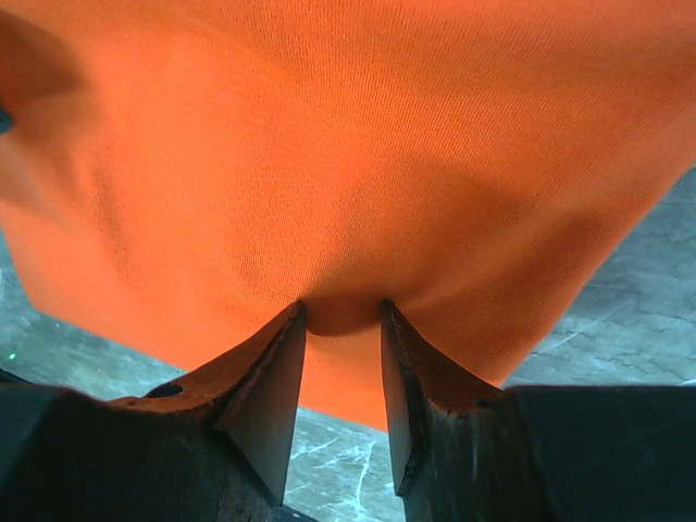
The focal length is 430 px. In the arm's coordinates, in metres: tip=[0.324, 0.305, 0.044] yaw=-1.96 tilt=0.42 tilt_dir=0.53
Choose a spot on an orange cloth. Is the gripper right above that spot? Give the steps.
Orange cloth: pixel (215, 162)
Spot straight below the gripper: (342, 310)
Offset right in the picture ≈ -0.038 m
Offset up in the picture ≈ 0.051 m
Picture right, in the arm's axes = (cos(yaw), sin(yaw)) = (cos(-1.96), sin(-1.96)) = (-0.379, -0.925)
Picture up, in the arm's axes = (-sin(yaw), cos(yaw)) = (0.925, -0.379)
Move = offset right × picture right + offset up × picture up = -0.038 × (-0.379, -0.925) + 0.051 × (0.925, -0.379) = (0.062, 0.016) m
New position = tip + move = (0.324, 0.305) + (0.062, 0.016) = (0.386, 0.321) m
Distance to move = √(0.062² + 0.016²) = 0.064 m
Lined up (within 0.02 m)? 0.064 ≥ 0.02, so no
